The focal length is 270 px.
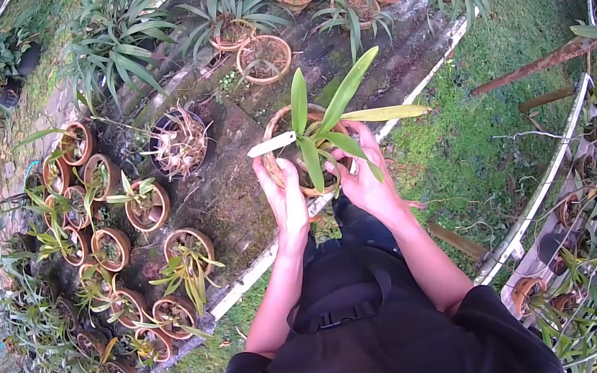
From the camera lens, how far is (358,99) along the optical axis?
731 millimetres

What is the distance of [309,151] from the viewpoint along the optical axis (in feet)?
1.014

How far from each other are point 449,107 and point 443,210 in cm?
59.8

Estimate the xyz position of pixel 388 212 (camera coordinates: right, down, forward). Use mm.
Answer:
(125, 36, 355)

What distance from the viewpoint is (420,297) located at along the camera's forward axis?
0.337 meters

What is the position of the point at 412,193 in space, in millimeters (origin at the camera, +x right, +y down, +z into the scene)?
(641, 44, 1398)

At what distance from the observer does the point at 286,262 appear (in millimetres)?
391

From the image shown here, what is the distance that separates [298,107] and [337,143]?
2.50 inches

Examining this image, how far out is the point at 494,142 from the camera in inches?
52.68

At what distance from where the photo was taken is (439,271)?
0.345 m

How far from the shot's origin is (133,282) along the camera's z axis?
77.1cm

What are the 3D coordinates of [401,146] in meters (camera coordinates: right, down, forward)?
(0.566, -0.216, 1.380)

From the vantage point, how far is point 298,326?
348mm

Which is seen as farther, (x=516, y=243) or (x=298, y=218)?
(x=516, y=243)

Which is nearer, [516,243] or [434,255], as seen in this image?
[434,255]

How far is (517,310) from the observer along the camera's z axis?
0.694 meters

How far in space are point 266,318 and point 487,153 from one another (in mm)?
1627

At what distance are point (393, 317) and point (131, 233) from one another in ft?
2.708

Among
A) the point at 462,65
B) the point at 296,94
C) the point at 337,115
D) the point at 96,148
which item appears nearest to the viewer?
the point at 296,94

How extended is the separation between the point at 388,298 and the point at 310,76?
2.117 feet

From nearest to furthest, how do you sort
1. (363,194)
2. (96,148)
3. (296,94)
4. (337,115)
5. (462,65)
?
(296,94), (337,115), (363,194), (96,148), (462,65)

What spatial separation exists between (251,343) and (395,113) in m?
0.430

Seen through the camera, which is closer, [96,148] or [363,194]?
[363,194]
